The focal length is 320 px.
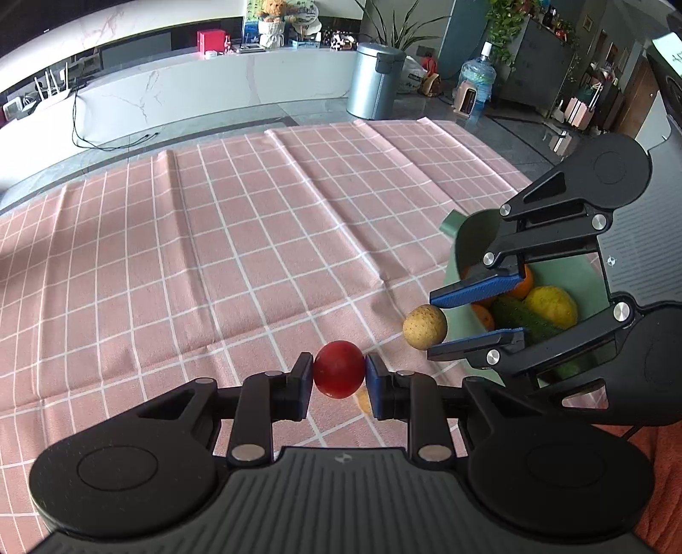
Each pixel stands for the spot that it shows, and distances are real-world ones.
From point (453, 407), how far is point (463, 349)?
5.5cm

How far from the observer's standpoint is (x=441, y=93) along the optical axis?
2.062 m

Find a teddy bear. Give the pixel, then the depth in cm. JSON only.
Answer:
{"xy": [273, 19], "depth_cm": 116.5}

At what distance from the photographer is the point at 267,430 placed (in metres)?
0.071

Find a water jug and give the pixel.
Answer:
(478, 78)

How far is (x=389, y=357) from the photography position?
0.256 meters

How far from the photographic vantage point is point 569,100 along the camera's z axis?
259.0 centimetres

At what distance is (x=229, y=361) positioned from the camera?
23.2cm

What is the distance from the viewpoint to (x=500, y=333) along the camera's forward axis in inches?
4.97

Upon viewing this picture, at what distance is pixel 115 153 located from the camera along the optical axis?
1057 mm

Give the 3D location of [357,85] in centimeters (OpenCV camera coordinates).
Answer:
(7.5, -100.1, 136.8)

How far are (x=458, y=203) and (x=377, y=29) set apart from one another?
1804mm

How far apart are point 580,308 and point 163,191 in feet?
1.649

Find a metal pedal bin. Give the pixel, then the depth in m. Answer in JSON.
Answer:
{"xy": [372, 82], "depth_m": 1.311}

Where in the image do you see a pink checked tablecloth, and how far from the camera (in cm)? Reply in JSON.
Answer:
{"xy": [238, 238], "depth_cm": 31.1}

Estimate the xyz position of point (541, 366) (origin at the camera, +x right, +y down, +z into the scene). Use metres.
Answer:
(0.079, 0.032, 0.105)

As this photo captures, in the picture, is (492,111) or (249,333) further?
(492,111)

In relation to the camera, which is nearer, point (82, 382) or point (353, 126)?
point (82, 382)

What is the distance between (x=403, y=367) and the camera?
0.824ft

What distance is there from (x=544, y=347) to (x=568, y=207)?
64 millimetres
